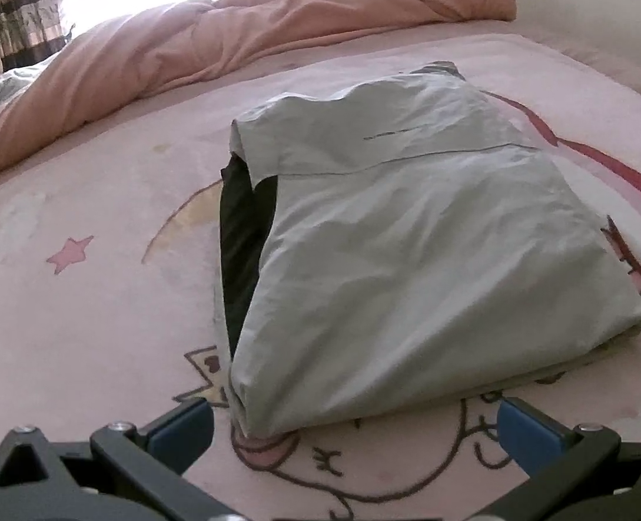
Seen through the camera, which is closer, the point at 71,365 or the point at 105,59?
the point at 71,365

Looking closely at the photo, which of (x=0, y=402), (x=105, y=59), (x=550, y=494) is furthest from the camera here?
(x=105, y=59)

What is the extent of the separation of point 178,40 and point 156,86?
0.102 meters

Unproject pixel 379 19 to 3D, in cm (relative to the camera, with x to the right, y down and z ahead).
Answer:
(10.5, -47.5, 75.9)

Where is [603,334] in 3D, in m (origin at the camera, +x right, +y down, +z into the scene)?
(0.139, 0.034, 0.180)

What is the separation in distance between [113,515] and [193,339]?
0.172 m

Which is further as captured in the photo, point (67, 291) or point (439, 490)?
point (67, 291)

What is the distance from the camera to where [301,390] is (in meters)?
0.187

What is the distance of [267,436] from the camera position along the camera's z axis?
0.176 metres

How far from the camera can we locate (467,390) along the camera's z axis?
7.24 inches

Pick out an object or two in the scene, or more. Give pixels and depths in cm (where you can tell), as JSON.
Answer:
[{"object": "pink bed blanket", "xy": [55, 323], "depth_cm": 25.1}, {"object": "light grey garment", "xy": [408, 252]}]

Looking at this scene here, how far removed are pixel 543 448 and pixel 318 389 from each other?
0.112 metres

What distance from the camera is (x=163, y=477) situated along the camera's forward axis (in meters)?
0.071

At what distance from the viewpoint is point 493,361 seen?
18.2 cm

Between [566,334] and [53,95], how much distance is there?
2.753ft

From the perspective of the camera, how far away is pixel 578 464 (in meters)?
0.067

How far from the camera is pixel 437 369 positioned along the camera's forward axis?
183mm

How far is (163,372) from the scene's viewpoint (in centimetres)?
21.2
